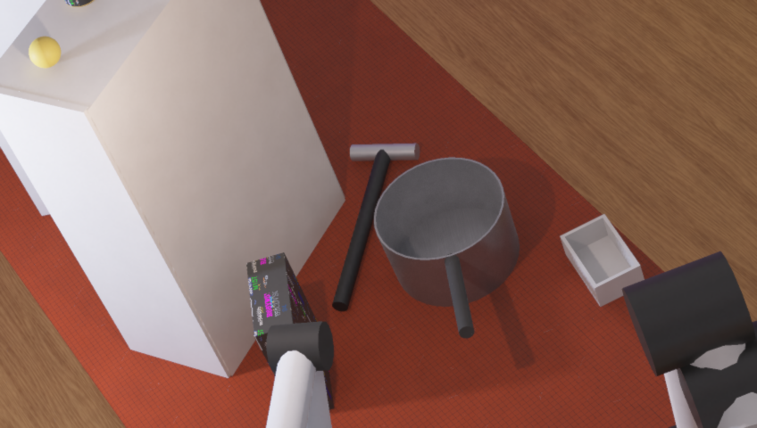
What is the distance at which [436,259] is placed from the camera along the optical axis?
10.049ft

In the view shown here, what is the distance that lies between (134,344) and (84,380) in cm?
128.4

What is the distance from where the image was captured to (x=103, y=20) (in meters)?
2.869

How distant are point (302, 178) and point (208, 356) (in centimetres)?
31.1

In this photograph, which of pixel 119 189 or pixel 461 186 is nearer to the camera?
pixel 119 189

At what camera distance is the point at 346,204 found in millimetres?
3348

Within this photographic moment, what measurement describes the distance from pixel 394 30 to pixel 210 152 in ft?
2.208

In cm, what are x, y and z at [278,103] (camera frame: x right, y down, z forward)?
(-14.9, -16.4, 313.5)

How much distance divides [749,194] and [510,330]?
1382 millimetres

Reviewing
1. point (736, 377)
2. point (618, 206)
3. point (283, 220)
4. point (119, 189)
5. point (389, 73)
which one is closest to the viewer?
point (736, 377)

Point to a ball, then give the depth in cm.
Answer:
(45, 52), 280.4 cm

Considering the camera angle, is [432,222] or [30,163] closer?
[30,163]

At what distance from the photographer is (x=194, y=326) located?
3.096 m

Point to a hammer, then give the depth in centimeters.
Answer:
[368,209], 329.3 centimeters

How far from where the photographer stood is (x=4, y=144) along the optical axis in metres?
3.393

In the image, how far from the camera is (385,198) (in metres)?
3.183

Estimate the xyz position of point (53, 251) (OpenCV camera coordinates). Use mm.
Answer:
(-535, 61, 3463)

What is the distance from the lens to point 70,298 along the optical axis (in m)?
3.380

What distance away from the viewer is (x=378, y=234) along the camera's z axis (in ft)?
10.261
